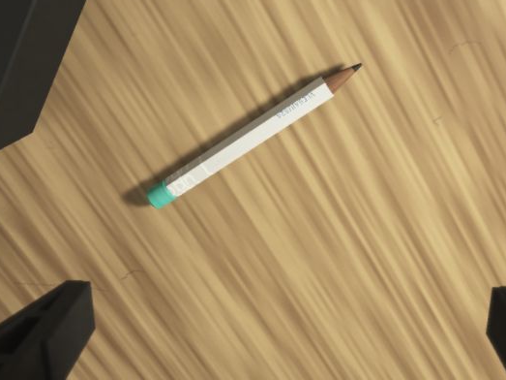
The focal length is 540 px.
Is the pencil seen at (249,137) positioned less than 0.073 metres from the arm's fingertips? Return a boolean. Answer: false
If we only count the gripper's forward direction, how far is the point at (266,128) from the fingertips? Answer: roughly 0.094 metres
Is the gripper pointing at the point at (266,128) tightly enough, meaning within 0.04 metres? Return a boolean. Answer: true
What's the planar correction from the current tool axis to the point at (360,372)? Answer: 0.028 metres right; 0.099 metres down
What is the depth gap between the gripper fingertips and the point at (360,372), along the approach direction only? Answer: roughly 0.100 metres
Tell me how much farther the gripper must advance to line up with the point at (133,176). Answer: roughly 0.102 metres
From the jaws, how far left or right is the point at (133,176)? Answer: 0.062 metres left
